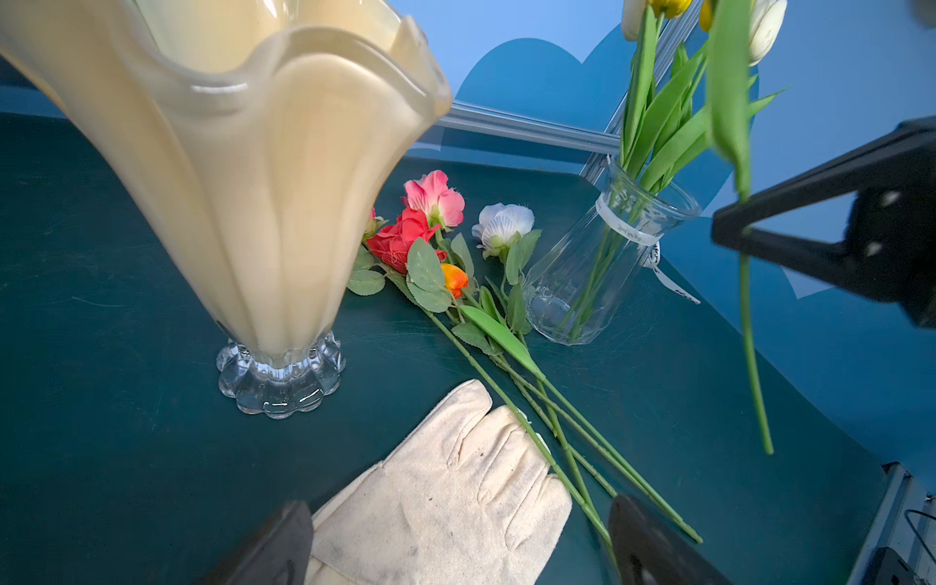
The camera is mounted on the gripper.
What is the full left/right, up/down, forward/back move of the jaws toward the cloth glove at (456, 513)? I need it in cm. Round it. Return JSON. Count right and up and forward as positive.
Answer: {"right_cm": 0, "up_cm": -14, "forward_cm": 9}
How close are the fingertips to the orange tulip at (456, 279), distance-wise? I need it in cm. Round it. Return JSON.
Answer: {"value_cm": 26}
